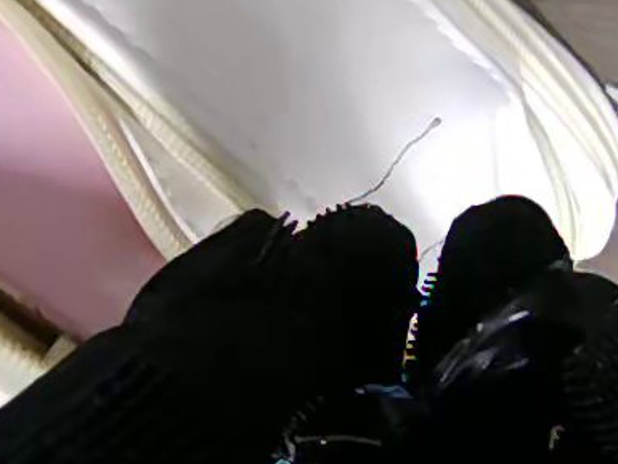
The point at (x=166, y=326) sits 95 mm from the camera.
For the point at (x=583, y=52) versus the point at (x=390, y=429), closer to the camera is the point at (x=390, y=429).
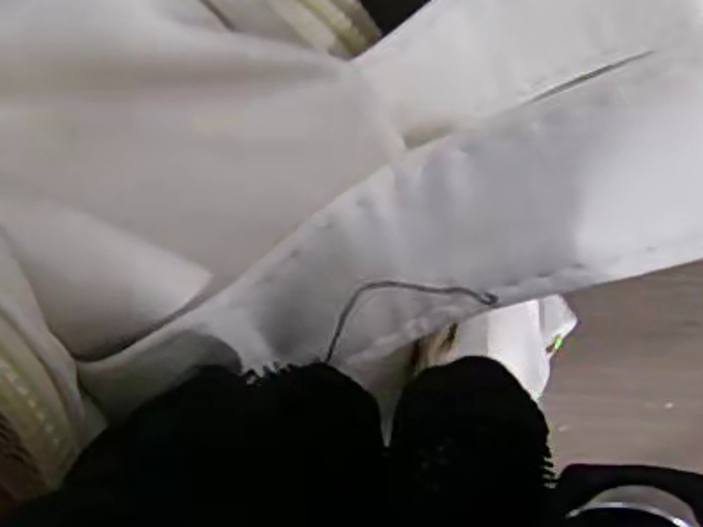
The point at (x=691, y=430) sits 195 mm from the camera.
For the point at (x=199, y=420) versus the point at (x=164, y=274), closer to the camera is the point at (x=199, y=420).
